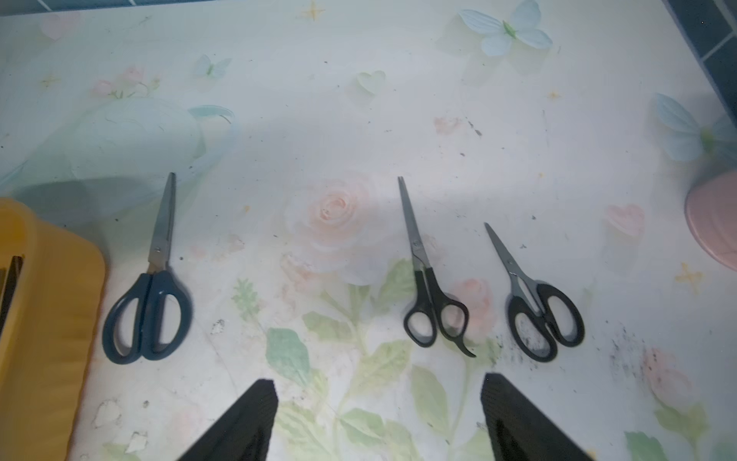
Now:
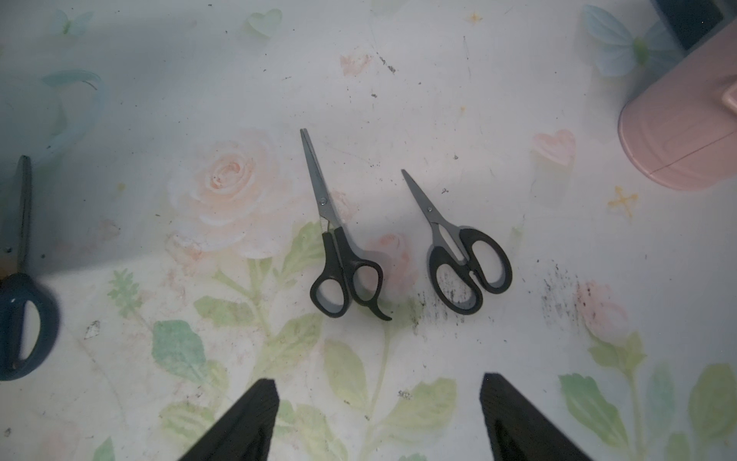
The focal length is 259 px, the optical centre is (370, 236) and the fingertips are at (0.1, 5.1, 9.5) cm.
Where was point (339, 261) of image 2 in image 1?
[429, 297]
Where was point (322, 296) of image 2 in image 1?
[412, 326]
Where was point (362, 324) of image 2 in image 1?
[447, 356]
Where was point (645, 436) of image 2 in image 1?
out of view
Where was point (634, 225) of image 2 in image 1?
[699, 301]
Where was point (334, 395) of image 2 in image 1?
[419, 416]
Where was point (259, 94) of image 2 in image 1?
[363, 142]
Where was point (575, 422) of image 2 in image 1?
out of view
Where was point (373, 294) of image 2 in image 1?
[459, 331]
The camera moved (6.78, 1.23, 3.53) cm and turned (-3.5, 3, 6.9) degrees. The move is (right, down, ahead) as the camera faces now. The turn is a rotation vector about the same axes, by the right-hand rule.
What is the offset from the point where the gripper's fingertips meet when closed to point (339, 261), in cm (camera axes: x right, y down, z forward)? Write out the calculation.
Match in image 1: (429, 297)
Lens distortion: small
With the camera's turn undone = (429, 297) rotated by (3.5, -3, -6.9) degrees = (420, 273)
Disparity in x = 420 - 339 = 81 px
Pixels from centre = 420 - 370 = 50 px
Depth = (focal length * move right - pixels from centre * move ahead) / disparity = (259 * 6.78 - 50 * 3.53) / 81 = (1756.02 - 176.5) / 81 = 1579.52 / 81 = 19.5 cm
Right of the camera ≈ -2.3 cm
Down from the camera ≈ 1.7 cm
Offset = (right, down, depth) - fingertips = (-2.3, 1.7, 19.5) - (0.1, 5.1, 9.5) = (-2.4, -3.4, 10.0) cm
Between the fingers? no
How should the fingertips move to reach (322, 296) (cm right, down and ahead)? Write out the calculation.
Match in image 1: (412, 326)
Lens distortion: small
With the camera's turn undone = (412, 326) rotated by (3.5, -3, -6.9) degrees = (407, 303)
Disparity in x = 407 - 322 = 85 px
Pixels from centre = 407 - 370 = 37 px
Depth = (focal length * move right - pixels from centre * move ahead) / disparity = (259 * 6.78 - 37 * 3.53) / 85 = (1756.02 - 130.61) / 85 = 1625.41 / 85 = 19.1 cm
Right of the camera ≈ -3.6 cm
Down from the camera ≈ 4.1 cm
Offset = (right, down, depth) - fingertips = (-3.6, 4.1, 19.1) - (0.1, 5.1, 9.5) = (-3.7, -1.0, 9.6) cm
Between the fingers? no
